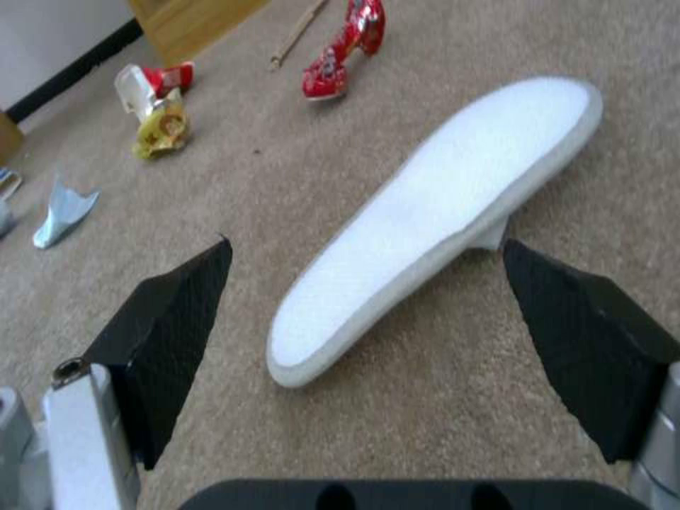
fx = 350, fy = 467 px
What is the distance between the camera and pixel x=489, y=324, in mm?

211mm

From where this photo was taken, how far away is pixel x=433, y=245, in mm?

227mm

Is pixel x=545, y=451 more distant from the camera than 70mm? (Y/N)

Y

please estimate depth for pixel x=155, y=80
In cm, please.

63.4cm

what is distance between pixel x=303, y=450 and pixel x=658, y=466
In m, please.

0.179m

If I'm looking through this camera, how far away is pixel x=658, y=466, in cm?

7.3cm

